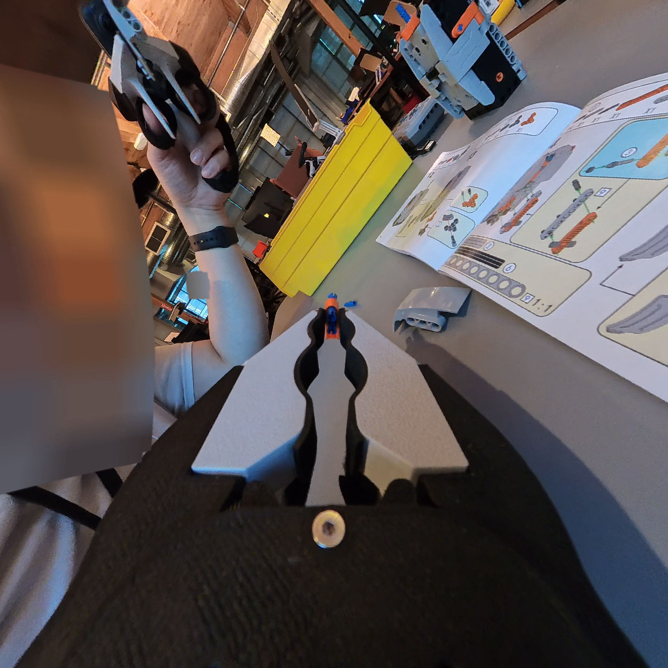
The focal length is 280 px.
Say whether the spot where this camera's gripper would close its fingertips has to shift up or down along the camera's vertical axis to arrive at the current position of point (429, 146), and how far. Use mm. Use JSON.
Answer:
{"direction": "up", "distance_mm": 243}

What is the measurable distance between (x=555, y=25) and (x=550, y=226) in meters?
0.300

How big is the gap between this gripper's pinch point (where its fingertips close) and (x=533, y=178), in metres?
0.143

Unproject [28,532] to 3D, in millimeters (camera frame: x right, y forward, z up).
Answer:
(-267, 245, -173)

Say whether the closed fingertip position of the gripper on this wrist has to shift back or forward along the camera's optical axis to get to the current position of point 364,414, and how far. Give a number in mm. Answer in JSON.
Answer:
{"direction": "back", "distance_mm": 76}

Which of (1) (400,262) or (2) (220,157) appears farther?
(2) (220,157)

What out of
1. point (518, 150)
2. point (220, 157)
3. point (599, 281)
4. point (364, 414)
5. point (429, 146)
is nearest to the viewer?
point (364, 414)

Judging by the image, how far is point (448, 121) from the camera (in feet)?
1.271

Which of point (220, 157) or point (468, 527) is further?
point (220, 157)

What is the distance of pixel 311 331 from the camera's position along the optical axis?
114mm

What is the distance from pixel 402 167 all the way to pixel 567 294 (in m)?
0.384

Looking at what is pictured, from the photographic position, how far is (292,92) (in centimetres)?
171.2

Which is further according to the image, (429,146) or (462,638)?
(429,146)

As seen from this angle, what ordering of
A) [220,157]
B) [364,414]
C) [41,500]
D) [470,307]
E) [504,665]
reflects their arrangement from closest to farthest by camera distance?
[504,665]
[364,414]
[470,307]
[41,500]
[220,157]

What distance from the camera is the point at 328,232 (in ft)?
1.469

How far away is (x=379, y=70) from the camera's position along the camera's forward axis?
3.575m

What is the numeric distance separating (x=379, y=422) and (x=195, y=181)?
0.382 meters

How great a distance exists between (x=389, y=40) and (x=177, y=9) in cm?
312.5

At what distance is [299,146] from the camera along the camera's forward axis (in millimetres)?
2432

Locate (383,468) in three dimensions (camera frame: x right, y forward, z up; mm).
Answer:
(12, 68, -33)

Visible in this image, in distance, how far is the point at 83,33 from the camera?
194.2 centimetres

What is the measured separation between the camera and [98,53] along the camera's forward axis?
6.421 feet

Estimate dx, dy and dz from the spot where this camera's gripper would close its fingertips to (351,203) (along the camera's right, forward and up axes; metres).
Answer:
(0.028, 0.280, 0.189)

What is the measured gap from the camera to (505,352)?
131mm

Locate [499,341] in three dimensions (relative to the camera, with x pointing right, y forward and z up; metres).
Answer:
(0.081, 0.137, -0.004)

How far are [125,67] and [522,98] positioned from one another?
1.082ft

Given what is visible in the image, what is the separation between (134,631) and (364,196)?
47.3 centimetres
